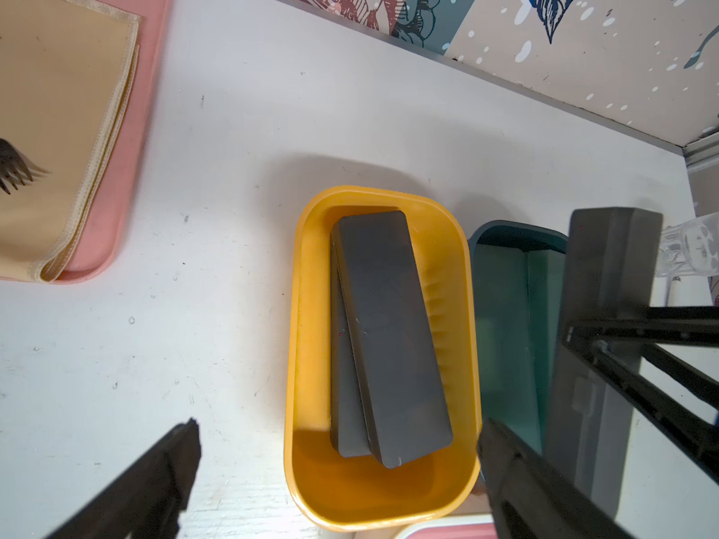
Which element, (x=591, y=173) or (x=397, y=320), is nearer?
(x=397, y=320)

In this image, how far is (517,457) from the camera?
3.20 inches

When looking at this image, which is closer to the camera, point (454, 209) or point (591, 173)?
point (454, 209)

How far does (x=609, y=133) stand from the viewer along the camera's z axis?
53.0cm

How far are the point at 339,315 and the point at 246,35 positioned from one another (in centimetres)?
30.5

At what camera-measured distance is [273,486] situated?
0.257 m

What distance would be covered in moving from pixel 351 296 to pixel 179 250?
0.158m

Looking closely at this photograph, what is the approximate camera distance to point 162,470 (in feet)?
0.240

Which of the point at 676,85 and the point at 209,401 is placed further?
the point at 676,85

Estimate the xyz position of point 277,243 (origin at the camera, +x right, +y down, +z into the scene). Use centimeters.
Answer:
(-8.2, -2.5, 29.4)

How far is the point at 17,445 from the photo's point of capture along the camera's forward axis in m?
0.201

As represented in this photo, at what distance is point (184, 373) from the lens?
0.809 ft

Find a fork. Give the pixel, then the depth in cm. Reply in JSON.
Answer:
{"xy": [2, 161], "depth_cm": 21.7}

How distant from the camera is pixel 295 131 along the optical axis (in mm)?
322

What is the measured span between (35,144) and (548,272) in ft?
1.560

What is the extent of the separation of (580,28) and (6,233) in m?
0.678

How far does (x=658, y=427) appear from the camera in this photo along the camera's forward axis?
0.137 metres

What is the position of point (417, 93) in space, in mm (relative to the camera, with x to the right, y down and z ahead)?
(73, -215, 395)
